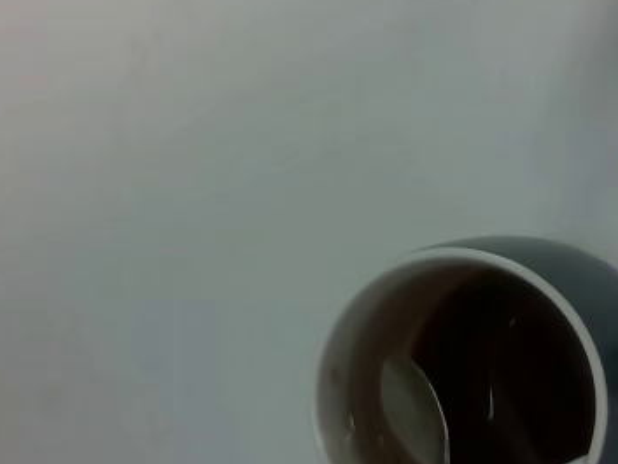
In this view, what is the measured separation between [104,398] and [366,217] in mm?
136

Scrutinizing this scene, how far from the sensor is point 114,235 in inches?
17.05

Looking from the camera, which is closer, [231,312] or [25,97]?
[231,312]

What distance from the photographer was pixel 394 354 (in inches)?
12.93

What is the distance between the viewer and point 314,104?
0.40 m

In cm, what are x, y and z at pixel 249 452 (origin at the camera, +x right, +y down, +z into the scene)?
(-2.2, 8.3, 39.6)

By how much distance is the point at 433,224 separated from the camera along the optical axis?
0.37 meters

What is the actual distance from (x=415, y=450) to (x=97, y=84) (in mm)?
208

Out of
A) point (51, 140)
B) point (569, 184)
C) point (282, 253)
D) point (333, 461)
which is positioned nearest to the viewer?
point (333, 461)

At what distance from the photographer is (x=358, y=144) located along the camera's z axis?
38.5cm

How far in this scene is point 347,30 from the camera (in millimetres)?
391

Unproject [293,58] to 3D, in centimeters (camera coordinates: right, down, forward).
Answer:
(-0.6, -6.5, 40.1)

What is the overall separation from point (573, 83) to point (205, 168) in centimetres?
14.2

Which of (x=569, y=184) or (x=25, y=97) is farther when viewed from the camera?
(x=25, y=97)

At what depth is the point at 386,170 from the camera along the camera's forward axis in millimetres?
379

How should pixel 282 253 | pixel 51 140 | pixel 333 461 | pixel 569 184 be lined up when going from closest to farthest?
pixel 333 461 → pixel 569 184 → pixel 282 253 → pixel 51 140

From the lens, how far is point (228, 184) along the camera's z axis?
0.41 meters

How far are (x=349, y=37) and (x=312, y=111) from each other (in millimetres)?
29

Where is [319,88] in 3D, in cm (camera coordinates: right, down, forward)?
(0.4, -5.3, 39.5)

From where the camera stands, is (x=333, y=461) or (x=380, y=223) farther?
(x=380, y=223)

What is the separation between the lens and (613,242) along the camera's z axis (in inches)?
13.40

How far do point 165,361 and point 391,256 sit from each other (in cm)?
10.4

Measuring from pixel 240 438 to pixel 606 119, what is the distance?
0.17m
